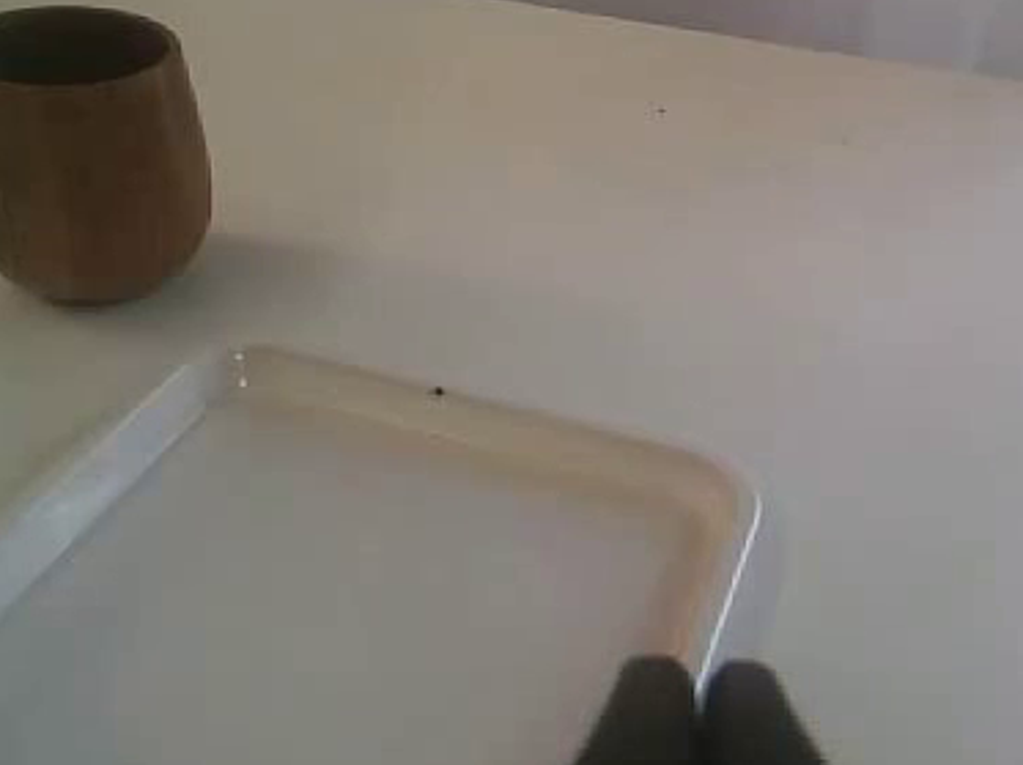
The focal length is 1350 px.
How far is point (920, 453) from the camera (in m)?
0.426
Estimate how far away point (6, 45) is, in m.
0.427
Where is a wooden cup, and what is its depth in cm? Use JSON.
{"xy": [75, 146], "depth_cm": 40.2}
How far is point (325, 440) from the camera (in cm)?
40.1
